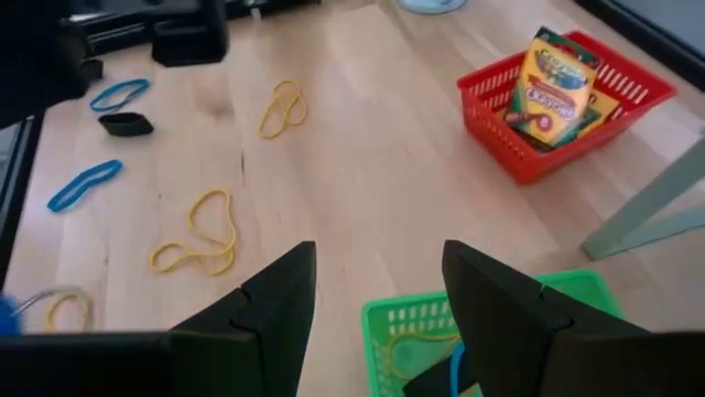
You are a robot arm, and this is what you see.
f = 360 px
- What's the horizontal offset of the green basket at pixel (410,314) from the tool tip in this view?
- 2.9 cm to the right
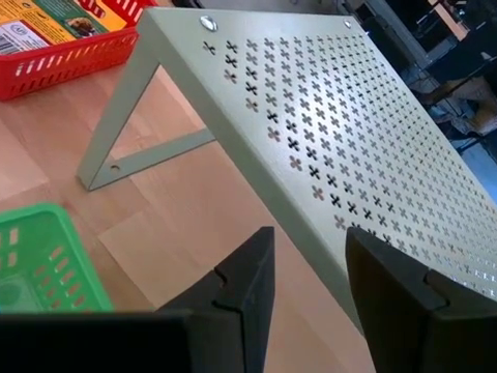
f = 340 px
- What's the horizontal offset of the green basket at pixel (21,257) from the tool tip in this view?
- 15.3 cm to the left
